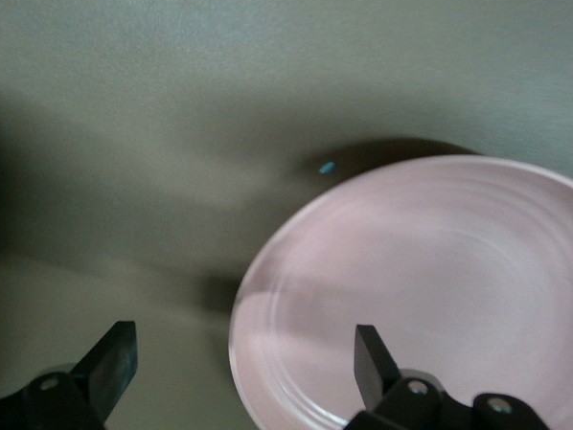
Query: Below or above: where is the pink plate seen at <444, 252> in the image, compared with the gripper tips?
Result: above
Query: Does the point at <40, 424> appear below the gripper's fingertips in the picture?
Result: yes
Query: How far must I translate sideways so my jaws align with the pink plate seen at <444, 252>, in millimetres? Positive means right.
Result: 98
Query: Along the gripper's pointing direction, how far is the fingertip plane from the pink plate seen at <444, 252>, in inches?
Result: 1.0
